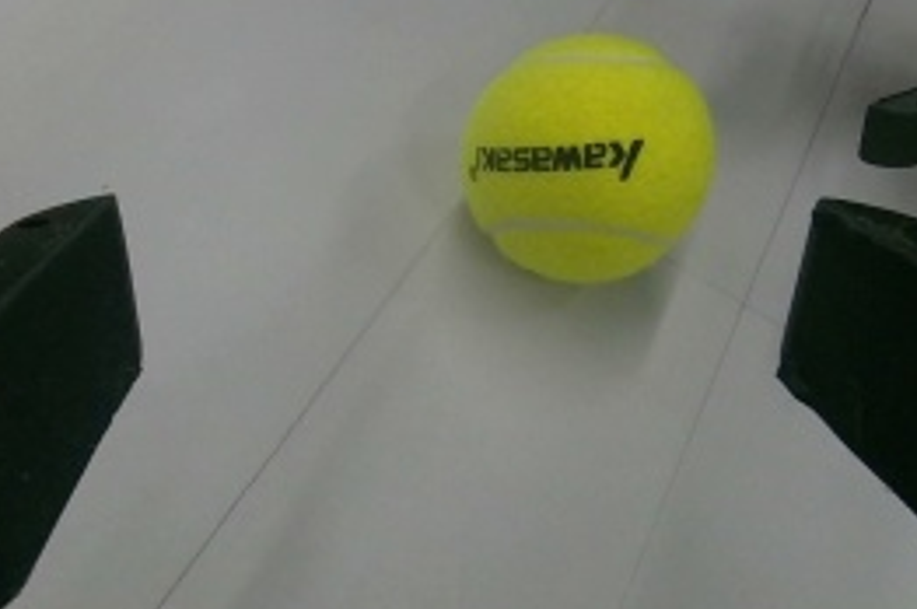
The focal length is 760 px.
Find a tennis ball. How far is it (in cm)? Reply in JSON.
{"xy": [589, 120], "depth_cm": 18.0}
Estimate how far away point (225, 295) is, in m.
0.206
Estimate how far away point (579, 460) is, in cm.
20.2
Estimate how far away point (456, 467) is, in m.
0.195
